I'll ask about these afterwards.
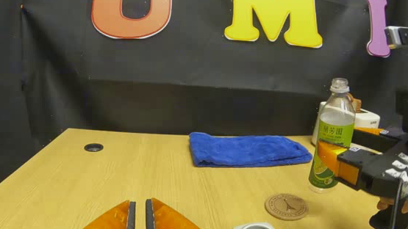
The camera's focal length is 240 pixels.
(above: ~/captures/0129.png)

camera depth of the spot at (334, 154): 29.8 cm
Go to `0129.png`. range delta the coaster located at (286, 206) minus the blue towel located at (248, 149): -23.5 cm
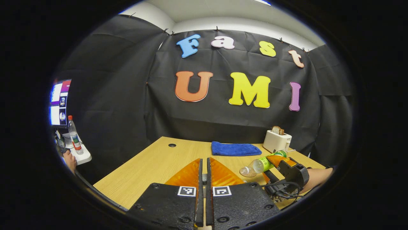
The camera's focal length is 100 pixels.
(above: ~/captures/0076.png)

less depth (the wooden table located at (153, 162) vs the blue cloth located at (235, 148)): the wooden table
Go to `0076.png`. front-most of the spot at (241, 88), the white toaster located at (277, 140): the white toaster located at (277, 140)
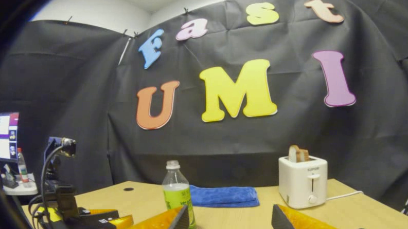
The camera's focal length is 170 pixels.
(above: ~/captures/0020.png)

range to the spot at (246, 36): 81.2 cm
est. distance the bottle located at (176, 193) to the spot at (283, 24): 99.8 cm
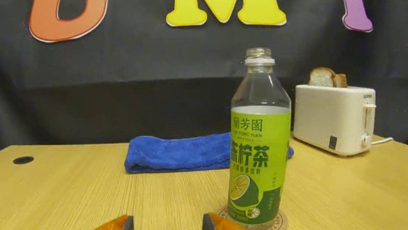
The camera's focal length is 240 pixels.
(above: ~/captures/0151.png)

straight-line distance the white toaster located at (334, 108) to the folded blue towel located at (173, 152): 34.3 cm
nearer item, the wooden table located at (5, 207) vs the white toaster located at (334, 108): the wooden table
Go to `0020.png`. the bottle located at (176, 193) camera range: 30.4 cm
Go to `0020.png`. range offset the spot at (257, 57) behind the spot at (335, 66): 24.2 cm
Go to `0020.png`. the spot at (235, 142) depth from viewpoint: 70.1 cm
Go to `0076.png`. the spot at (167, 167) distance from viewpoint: 37.6 cm
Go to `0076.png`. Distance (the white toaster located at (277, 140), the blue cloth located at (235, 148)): 28.9 cm
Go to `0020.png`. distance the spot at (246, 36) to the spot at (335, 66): 50.3 cm
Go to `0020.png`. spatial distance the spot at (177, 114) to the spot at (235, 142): 37.5 cm
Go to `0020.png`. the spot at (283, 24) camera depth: 71.9 cm
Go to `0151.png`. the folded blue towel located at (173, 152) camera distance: 45.6 cm
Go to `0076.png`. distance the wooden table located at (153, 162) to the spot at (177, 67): 85.8 cm
